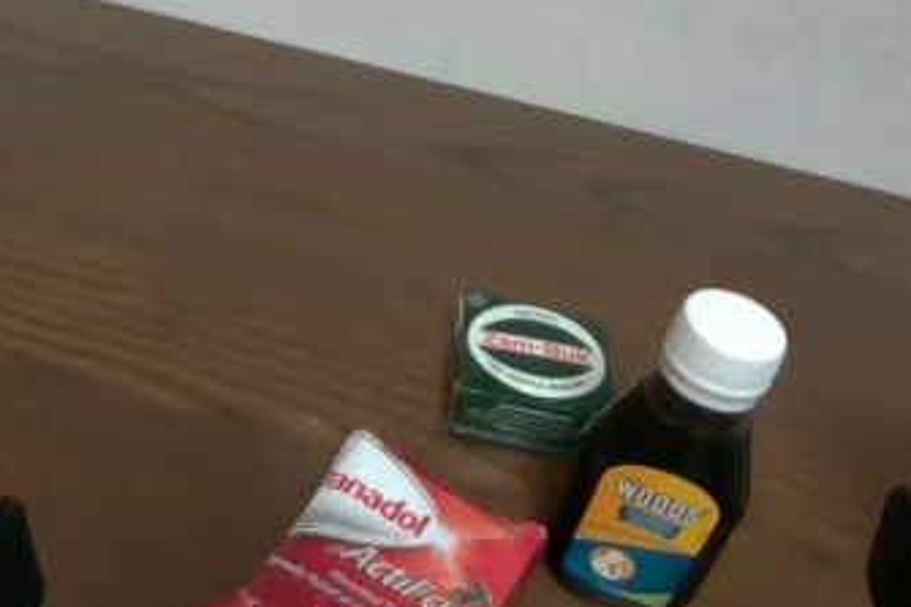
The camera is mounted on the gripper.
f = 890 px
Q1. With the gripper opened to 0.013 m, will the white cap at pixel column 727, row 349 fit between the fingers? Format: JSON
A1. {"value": false}

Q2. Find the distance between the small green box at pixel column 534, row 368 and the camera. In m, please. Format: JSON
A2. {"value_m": 0.339}

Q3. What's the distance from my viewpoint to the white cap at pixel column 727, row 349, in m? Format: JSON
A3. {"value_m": 0.230}

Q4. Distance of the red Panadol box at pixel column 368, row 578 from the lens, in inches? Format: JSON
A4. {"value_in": 9.3}

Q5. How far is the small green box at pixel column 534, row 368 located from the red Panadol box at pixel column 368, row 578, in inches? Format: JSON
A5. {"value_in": 4.9}

